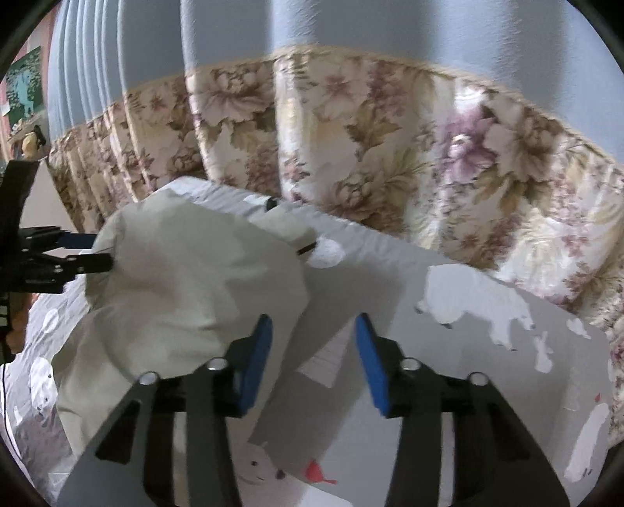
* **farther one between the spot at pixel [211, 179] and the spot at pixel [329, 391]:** spot at pixel [211, 179]
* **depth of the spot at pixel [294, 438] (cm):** 15.7
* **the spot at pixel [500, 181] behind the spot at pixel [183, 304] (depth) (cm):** 11.2
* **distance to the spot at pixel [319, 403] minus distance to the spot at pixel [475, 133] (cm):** -4.1
